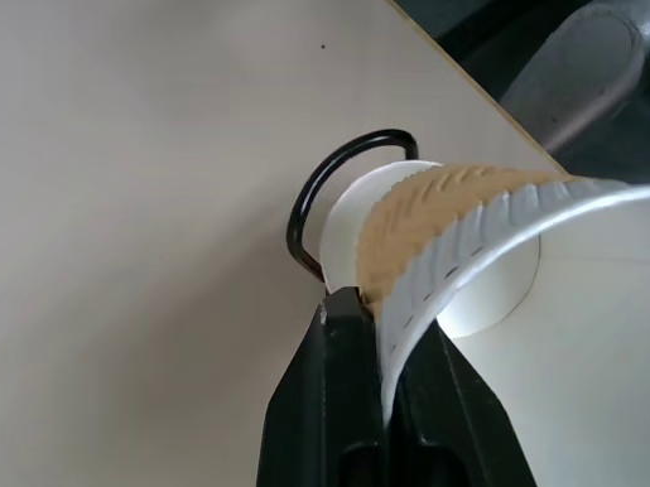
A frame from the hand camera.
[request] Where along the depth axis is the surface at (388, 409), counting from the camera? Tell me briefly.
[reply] Depth: 0.063m.
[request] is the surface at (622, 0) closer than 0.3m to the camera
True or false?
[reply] false
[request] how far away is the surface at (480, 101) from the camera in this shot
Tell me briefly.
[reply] 0.315m, roughly.
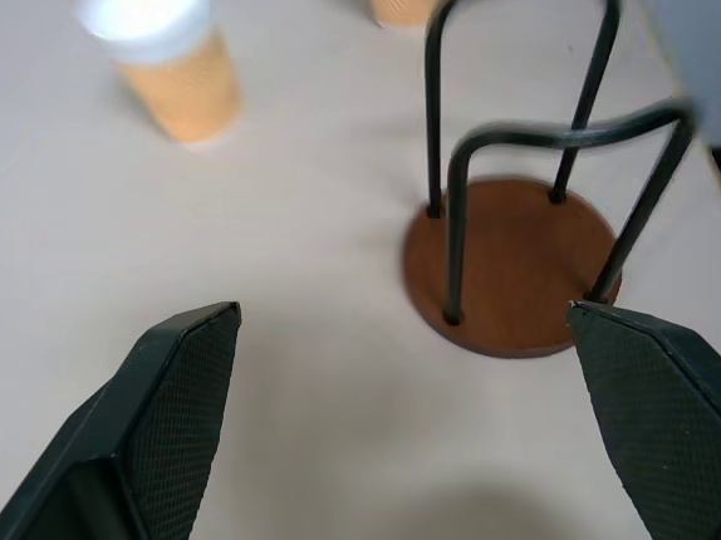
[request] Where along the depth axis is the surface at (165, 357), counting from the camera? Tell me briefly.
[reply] Depth: 0.070m.
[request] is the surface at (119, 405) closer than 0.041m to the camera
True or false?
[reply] false
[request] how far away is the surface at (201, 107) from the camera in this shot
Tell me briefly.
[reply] 0.311m, roughly.
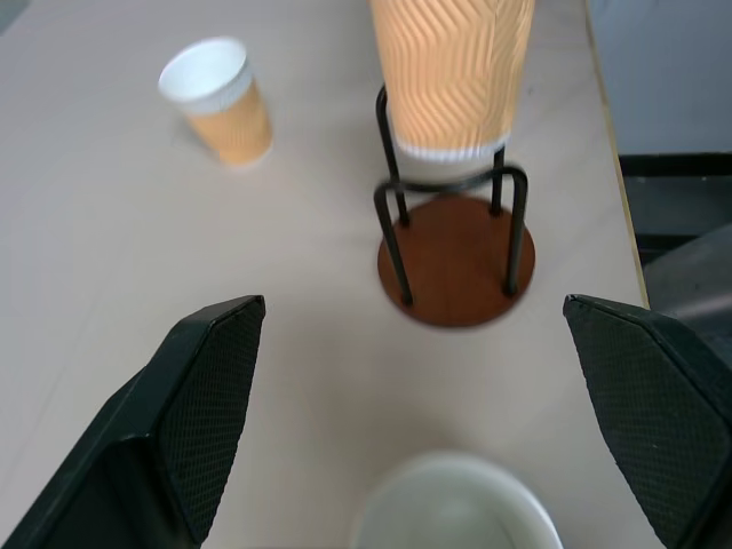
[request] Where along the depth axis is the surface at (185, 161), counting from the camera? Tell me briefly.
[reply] Depth: 0.412m.
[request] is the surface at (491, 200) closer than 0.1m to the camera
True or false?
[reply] false
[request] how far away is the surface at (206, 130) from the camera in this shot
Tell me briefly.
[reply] 0.357m, roughly.
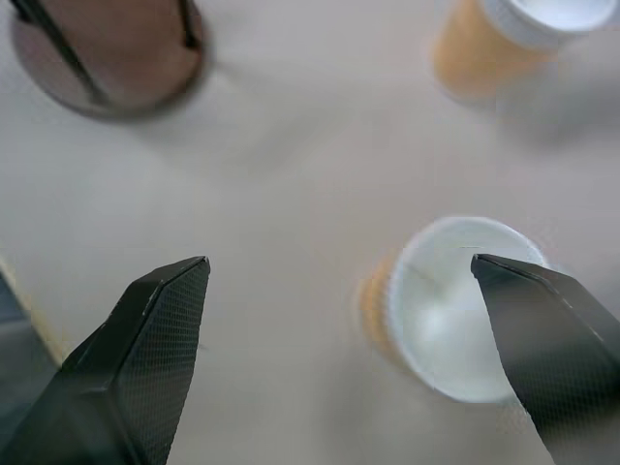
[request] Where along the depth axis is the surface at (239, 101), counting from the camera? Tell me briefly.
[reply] Depth: 0.237m.
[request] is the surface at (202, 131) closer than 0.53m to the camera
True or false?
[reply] true
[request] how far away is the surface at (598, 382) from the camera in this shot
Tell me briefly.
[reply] 0.062m, roughly.
